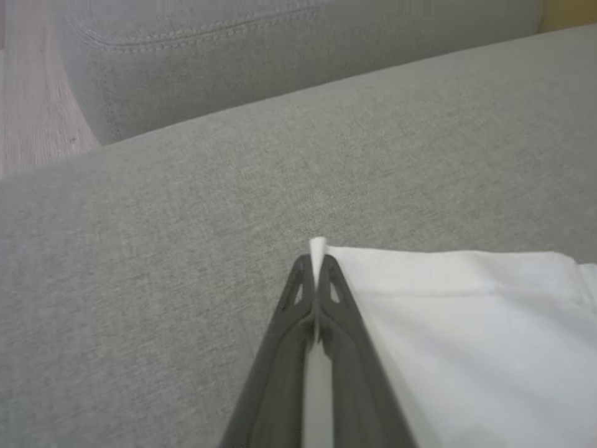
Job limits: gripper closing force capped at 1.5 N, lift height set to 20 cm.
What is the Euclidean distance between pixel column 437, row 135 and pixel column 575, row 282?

9.3 cm.

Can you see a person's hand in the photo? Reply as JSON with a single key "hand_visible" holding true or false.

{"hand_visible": false}

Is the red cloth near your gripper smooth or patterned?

The cloth is white, and plain.

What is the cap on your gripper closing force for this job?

1.5 N

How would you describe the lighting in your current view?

Soft and rather dim

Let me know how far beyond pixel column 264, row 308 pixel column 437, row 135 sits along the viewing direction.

4.1 cm.

